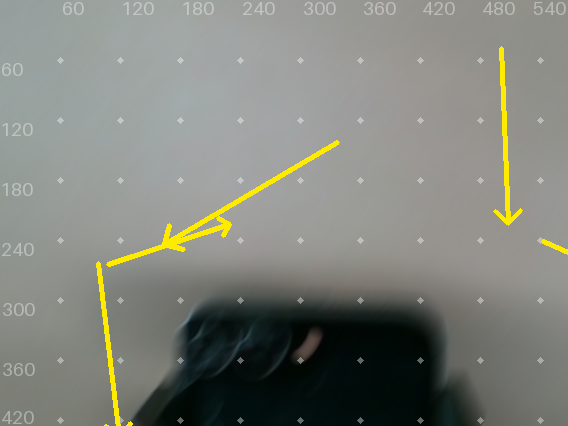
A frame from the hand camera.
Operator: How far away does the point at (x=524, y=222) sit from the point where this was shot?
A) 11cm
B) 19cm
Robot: B
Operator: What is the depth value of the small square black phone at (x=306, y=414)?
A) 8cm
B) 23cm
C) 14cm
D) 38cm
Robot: C
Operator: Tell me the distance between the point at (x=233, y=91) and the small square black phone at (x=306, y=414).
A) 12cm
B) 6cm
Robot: A
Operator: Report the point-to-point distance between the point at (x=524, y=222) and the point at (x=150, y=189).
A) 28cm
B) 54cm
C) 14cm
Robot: C
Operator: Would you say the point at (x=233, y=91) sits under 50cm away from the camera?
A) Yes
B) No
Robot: A
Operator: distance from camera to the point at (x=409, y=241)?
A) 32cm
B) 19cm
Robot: B
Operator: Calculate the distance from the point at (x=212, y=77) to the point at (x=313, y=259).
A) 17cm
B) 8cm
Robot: B
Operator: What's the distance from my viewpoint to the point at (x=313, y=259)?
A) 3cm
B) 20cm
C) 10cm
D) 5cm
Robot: B
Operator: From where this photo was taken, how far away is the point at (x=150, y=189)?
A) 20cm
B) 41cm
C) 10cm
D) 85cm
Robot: A
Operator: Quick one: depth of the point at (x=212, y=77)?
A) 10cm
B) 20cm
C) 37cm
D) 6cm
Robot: B
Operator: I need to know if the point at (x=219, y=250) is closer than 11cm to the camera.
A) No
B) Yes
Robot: A
